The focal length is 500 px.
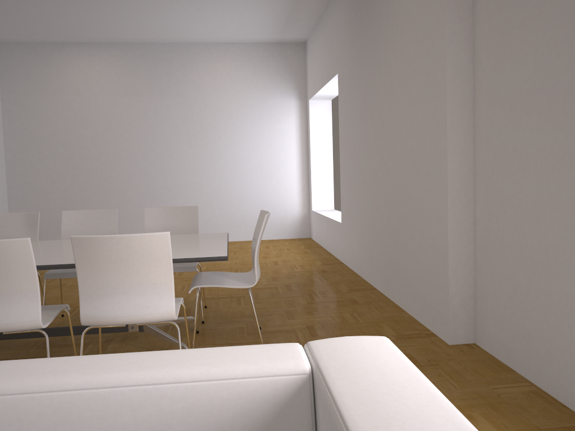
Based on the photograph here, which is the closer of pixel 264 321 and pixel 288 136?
pixel 264 321

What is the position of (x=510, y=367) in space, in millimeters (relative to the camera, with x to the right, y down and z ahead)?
(1328, 966, 2962)

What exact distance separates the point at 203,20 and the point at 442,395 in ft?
24.5

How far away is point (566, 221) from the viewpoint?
2422mm

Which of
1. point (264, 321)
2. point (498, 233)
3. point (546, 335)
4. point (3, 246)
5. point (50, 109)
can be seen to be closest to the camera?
point (3, 246)

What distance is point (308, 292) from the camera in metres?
4.96

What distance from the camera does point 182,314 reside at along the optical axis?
14.2 ft

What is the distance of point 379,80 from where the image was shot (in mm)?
4673

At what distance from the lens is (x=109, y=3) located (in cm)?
657

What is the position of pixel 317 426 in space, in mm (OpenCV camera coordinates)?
(53, 391, 879)

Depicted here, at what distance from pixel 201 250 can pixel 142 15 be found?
514cm

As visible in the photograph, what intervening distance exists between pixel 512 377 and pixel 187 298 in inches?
120

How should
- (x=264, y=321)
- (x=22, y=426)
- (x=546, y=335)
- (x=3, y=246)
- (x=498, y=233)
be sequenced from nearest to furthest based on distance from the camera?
(x=22, y=426), (x=3, y=246), (x=546, y=335), (x=498, y=233), (x=264, y=321)

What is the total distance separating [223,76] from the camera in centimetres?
874

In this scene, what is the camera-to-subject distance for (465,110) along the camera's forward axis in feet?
10.8

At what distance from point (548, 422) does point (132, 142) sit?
25.3 feet

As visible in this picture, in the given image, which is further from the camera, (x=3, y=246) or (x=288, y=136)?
(x=288, y=136)

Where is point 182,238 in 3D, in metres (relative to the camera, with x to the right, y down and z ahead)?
(-0.81, 0.26, 3.83)

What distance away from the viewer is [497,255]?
3065 mm

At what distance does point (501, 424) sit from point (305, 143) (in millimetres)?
7023

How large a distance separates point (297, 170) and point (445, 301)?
5789 mm

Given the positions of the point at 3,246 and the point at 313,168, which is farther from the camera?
the point at 313,168

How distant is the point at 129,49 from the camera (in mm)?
8524
